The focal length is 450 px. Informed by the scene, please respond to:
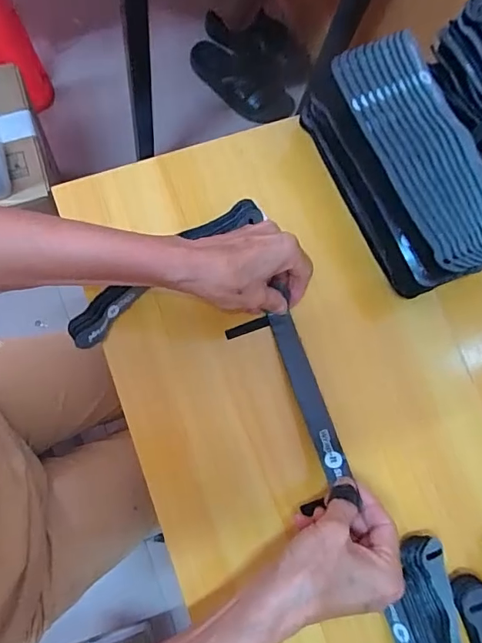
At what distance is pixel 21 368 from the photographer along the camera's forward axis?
1.461ft

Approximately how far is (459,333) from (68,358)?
1.233 ft

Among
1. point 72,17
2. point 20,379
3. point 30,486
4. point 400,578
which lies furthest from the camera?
point 72,17

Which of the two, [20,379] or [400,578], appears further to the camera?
[20,379]

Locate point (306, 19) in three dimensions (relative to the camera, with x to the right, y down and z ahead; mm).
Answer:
(148, -758, 1256)

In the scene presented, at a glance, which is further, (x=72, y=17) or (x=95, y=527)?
(x=72, y=17)

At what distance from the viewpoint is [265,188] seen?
479 millimetres

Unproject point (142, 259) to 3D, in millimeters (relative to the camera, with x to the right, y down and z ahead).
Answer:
(-71, -41, 309)

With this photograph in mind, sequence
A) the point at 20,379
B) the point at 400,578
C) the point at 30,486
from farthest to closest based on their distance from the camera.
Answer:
the point at 20,379 > the point at 30,486 > the point at 400,578

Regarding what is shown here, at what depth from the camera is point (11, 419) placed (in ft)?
1.41

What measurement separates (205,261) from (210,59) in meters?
0.91

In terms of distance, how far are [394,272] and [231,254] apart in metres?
0.16

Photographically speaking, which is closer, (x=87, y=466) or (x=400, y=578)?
(x=400, y=578)

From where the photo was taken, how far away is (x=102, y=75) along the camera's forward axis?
1.10 meters

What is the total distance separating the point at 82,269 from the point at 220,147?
21.3 centimetres

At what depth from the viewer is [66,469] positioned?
1.496 feet

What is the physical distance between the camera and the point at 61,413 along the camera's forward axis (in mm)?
449

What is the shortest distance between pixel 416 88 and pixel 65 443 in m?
0.50

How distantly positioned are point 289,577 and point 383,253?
27.8cm

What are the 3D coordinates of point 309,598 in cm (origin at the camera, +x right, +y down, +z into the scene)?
(4.1, 17.3, 27.6)

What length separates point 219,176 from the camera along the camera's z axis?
467 millimetres

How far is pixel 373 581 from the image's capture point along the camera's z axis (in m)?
0.29

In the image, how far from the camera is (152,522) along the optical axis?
0.43 metres
